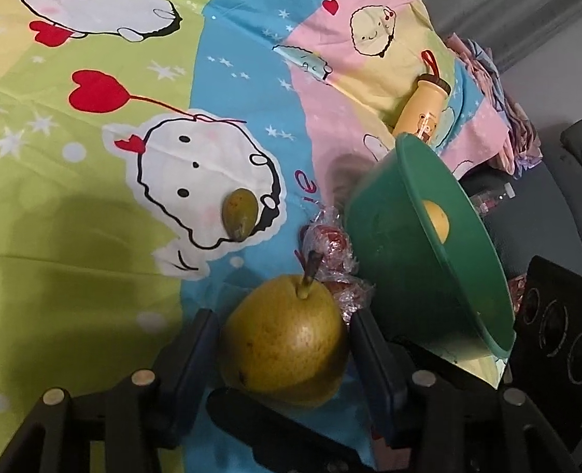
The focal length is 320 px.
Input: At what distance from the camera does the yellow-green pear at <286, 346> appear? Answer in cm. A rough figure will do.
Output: 10 cm.
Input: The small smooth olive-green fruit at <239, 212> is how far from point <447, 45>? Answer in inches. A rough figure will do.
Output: 32 in.
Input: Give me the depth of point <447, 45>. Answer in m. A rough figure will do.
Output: 0.66 m.
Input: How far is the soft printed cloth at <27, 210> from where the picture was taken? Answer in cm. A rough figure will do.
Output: 10 cm.
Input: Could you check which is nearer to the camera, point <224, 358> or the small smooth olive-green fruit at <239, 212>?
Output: Point <224, 358>.
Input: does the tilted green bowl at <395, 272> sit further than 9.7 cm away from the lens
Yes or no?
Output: Yes.
